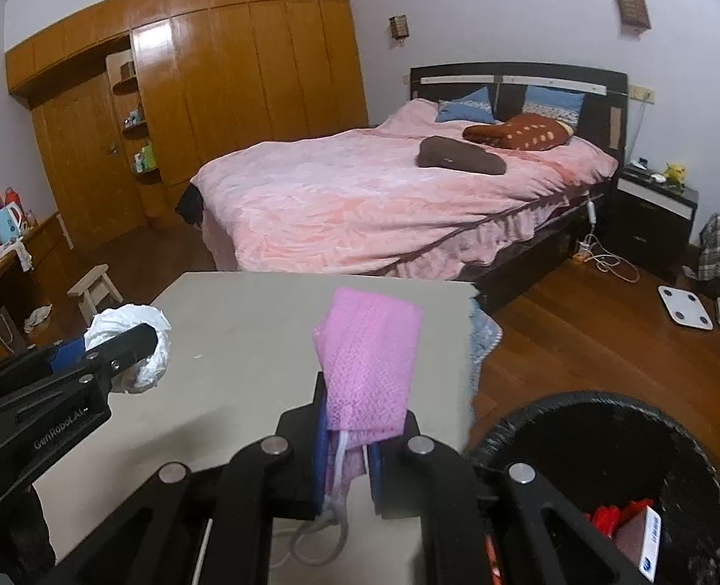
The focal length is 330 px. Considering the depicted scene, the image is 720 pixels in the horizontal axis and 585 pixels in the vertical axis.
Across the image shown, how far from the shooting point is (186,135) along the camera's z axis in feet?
8.01

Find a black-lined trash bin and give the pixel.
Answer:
(609, 488)

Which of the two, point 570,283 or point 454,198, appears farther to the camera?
point 570,283

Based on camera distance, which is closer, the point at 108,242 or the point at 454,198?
the point at 454,198

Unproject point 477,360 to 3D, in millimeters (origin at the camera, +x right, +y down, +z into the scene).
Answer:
(207, 118, 542)

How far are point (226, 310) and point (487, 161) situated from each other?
953mm

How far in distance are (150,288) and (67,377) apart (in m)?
2.04

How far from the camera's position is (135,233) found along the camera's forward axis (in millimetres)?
2780

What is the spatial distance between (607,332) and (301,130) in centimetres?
312.6

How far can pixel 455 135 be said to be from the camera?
164.5cm

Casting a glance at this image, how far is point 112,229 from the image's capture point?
2759 mm

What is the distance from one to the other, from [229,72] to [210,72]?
0.18 meters

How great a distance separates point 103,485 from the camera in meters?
0.24

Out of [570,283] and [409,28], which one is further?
[409,28]

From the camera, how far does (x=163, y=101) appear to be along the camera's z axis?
216.4 centimetres

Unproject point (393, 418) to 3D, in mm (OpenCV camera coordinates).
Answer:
(11, 39, 96)

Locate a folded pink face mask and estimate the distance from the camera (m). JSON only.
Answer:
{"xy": [369, 365], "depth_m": 0.112}

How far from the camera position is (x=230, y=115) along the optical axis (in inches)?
101.70

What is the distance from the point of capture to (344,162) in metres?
1.25
